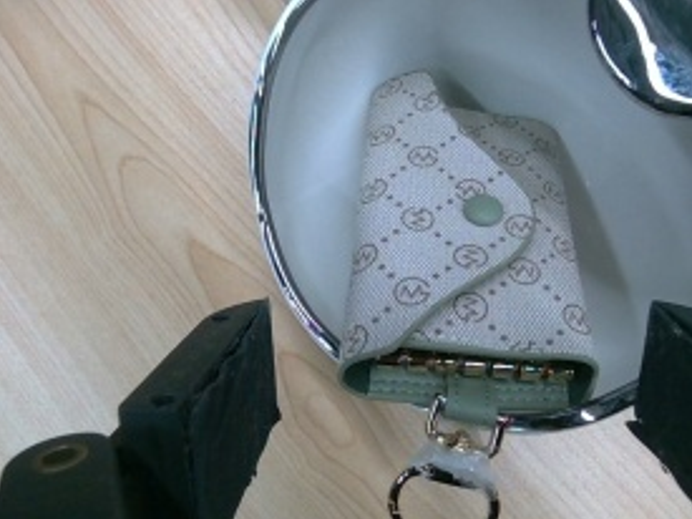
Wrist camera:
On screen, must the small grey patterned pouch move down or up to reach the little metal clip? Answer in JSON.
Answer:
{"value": "down"}
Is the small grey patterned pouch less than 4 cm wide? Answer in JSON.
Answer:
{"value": false}
